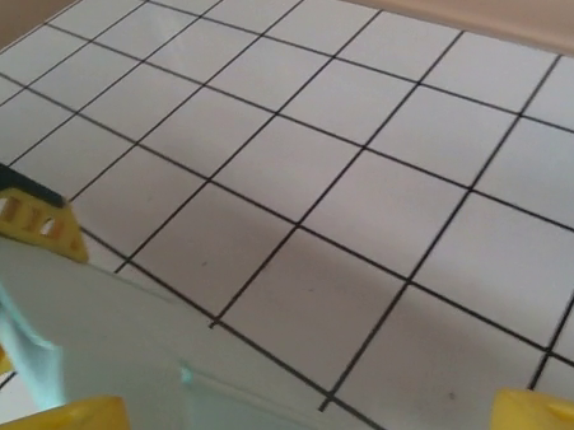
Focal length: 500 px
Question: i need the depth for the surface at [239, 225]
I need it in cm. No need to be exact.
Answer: The surface at [239, 225] is at a depth of 42 cm.

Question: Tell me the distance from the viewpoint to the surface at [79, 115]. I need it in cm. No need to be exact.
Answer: The depth of the surface at [79, 115] is 55 cm.

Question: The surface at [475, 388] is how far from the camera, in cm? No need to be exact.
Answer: Along the camera's viewing axis, the surface at [475, 388] is 30 cm out.

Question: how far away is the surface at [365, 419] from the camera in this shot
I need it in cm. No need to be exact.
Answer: The surface at [365, 419] appears at a camera distance of 30 cm.

